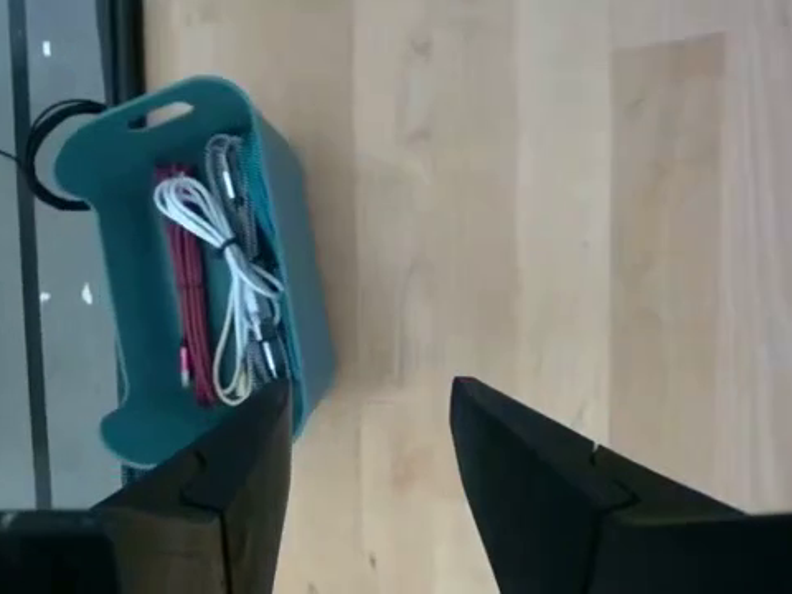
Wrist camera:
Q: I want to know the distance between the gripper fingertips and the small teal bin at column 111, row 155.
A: 29 cm
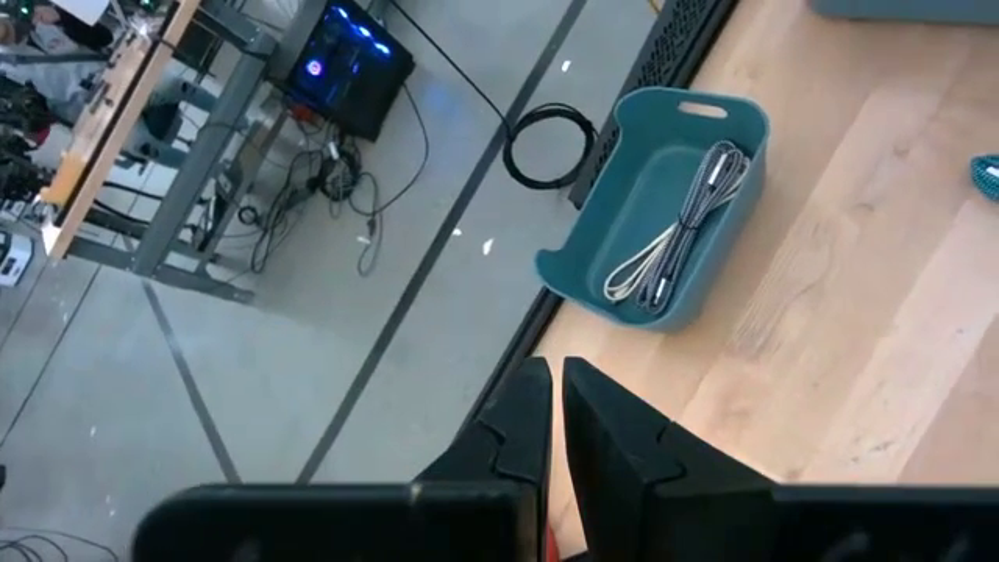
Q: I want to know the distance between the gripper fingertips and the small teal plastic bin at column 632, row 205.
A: 43 cm
